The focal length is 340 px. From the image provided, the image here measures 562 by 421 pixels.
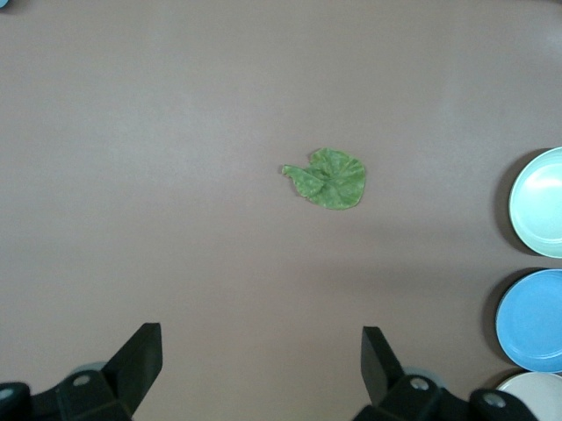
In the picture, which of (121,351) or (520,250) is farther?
(520,250)

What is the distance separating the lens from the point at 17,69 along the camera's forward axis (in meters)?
0.595

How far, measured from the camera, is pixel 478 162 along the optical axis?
609mm

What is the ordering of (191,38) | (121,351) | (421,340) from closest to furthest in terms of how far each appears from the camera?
1. (121,351)
2. (191,38)
3. (421,340)

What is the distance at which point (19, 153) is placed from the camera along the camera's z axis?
610mm

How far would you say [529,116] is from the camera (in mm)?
600

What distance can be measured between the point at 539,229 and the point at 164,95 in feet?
2.334

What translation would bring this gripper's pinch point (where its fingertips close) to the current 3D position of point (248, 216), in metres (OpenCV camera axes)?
(-0.054, -0.059, 0.455)

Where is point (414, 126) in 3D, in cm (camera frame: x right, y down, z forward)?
(23.2, -15.6, 60.3)

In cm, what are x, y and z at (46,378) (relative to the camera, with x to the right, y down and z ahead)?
(-45.9, 31.7, 65.1)

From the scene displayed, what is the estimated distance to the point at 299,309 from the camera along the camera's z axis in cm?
63.6

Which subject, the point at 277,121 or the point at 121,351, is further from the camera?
the point at 277,121

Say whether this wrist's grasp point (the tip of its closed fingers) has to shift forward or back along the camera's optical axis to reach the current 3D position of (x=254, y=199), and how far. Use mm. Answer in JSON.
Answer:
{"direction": "forward", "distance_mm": 452}

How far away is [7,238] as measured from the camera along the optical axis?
62.5cm

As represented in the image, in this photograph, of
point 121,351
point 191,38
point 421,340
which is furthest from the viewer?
point 421,340

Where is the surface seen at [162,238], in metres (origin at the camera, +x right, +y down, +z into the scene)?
(-0.222, 0.044, 0.624)

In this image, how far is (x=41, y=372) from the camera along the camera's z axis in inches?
25.60

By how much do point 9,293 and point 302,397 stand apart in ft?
1.936

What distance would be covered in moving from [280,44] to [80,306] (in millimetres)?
606

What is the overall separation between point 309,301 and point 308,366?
0.421ft

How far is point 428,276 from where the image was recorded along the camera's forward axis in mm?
629

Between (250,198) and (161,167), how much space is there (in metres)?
0.170

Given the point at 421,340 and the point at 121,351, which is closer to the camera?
the point at 121,351

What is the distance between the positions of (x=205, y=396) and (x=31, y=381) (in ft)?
1.103

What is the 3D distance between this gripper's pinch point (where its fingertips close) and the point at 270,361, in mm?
530

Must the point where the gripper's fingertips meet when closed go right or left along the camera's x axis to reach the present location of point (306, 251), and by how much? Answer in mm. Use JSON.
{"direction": "right", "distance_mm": 51}

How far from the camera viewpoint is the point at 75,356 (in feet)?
2.123
